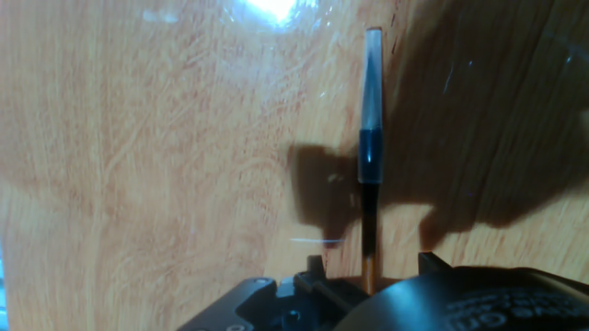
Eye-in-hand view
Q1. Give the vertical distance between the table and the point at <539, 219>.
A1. ~0 mm

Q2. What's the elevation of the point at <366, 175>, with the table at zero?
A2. ~25 mm

